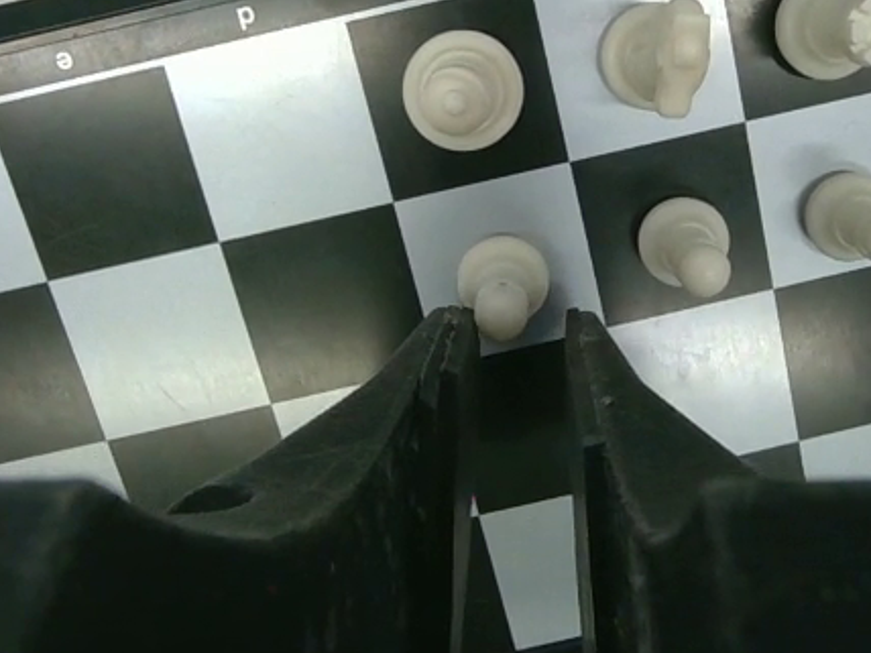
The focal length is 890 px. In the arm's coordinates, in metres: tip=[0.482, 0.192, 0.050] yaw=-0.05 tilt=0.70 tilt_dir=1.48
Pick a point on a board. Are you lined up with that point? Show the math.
Board: at (80, 220)
Going straight down, the gripper lands at: (519, 320)
Error right in the picture ≈ -0.077 m
Error up in the picture ≈ 0.018 m
Picture right, in the arm's axes = (cos(yaw), sin(yaw)) = (cos(-0.05), sin(-0.05)) = (0.999, -0.050)
Picture up, in the arm's axes = (-sin(yaw), cos(yaw)) = (0.050, 0.999)
Move = error right * picture right + error up * picture up = -0.077 * (0.999, -0.050) + 0.018 * (0.050, 0.999) = (-0.076, 0.022) m
New position = tip + move = (0.482, 0.192) + (-0.076, 0.022) = (0.406, 0.214) m
Distance to move = sqrt((-0.076)^2 + 0.022^2) = 0.079 m
Lined up (within 0.02 m)? 0.079 >= 0.02, so no
